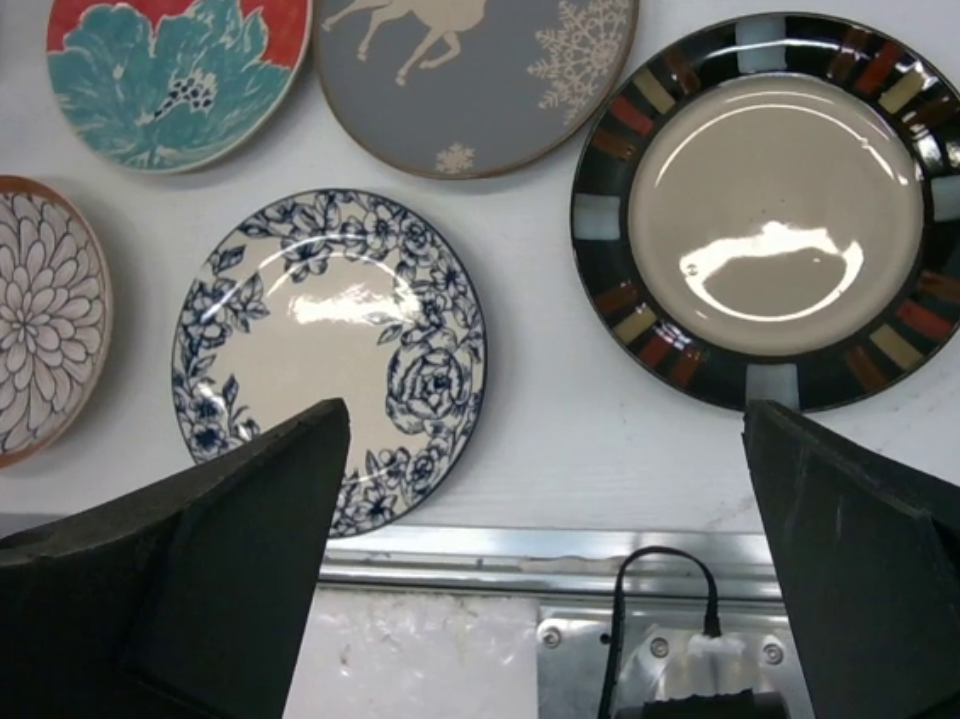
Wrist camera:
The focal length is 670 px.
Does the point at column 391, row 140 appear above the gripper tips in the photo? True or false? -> True
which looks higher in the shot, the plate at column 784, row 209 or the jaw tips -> The plate at column 784, row 209
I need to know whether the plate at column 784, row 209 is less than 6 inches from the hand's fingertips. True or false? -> False
